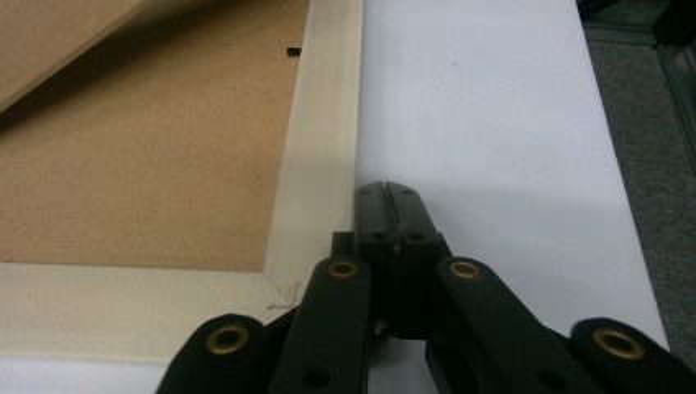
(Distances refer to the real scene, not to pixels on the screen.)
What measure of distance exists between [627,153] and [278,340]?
1.064 metres

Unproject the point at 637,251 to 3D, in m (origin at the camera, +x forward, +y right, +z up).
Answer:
(0.113, 0.092, -0.018)

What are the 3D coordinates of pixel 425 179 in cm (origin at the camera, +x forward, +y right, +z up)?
(12.9, 2.8, 0.6)

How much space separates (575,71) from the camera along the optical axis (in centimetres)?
15.3

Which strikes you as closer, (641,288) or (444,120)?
(641,288)

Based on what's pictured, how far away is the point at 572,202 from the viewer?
0.122 m

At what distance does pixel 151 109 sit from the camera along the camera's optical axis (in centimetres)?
14.7

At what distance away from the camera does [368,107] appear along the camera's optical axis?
0.144 m

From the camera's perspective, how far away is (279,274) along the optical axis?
0.320 ft

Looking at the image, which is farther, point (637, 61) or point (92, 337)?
point (637, 61)

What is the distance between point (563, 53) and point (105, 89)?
0.204 metres

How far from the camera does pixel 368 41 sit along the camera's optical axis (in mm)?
167

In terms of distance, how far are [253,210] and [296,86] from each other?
6.4cm

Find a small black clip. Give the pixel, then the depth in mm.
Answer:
(293, 51), 165 mm

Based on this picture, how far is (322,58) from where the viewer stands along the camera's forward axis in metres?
0.160

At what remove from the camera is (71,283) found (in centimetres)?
9.8

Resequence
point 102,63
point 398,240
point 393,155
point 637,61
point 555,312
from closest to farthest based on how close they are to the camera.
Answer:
point 398,240 < point 555,312 < point 393,155 < point 102,63 < point 637,61
